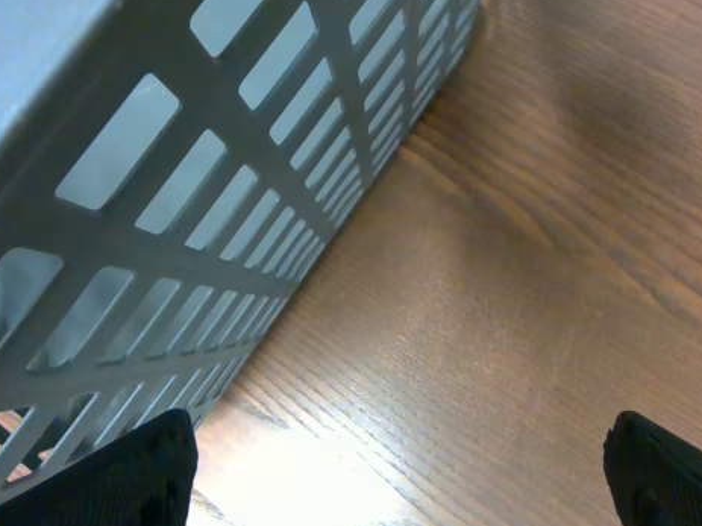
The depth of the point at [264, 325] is 28.4cm.
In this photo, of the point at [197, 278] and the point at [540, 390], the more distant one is the point at [540, 390].
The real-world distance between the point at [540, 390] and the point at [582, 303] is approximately 5.9cm.
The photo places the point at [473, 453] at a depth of 28.6cm.
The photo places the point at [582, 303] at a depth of 28.9cm.
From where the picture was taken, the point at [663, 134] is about 29.7cm away.
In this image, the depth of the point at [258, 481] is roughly 30.5cm.
